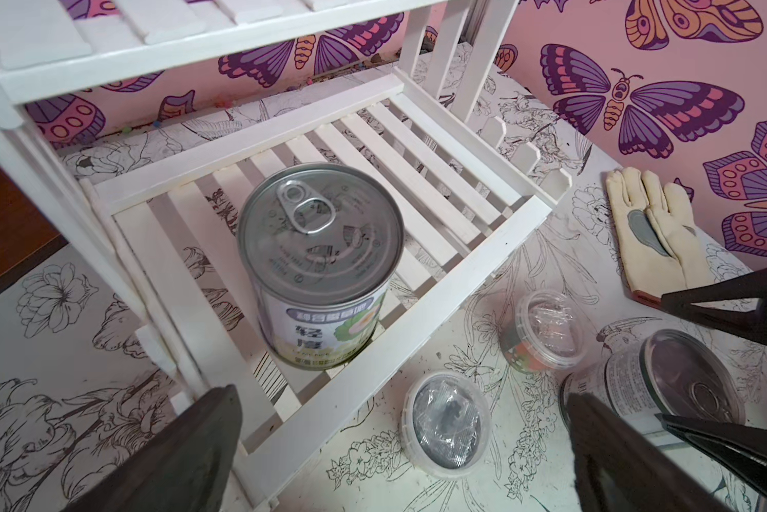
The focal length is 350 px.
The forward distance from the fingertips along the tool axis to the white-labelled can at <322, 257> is 6.5 cm.
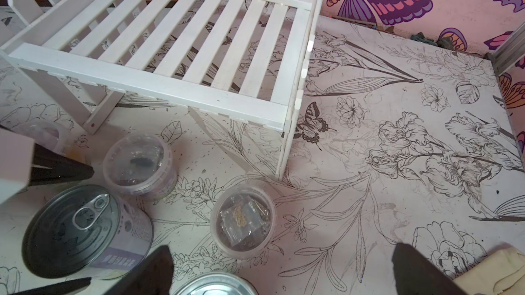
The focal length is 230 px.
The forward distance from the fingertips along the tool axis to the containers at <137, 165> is 15.4 cm.
